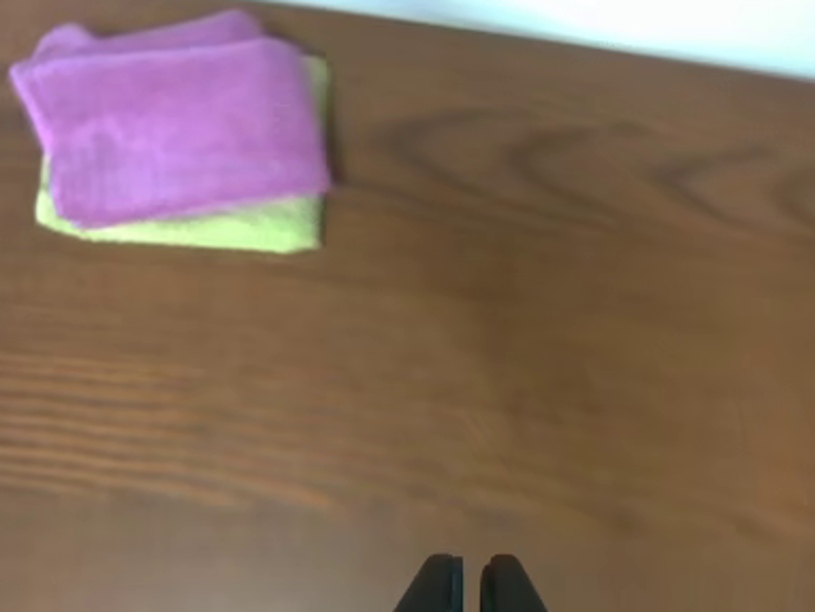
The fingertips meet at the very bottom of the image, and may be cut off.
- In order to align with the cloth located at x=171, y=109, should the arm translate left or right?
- left
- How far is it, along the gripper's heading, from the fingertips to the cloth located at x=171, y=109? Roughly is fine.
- 344 mm
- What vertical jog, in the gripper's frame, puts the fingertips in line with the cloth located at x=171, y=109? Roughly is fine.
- up: 19 mm
